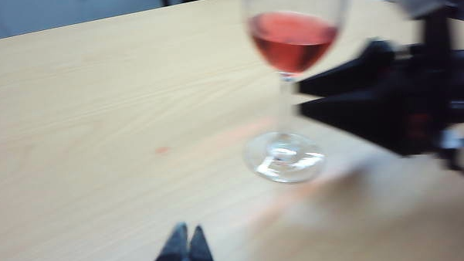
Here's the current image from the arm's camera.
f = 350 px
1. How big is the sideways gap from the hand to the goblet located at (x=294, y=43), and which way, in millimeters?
right: 55 millimeters
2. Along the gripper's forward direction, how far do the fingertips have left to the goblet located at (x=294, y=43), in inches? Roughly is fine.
6 inches
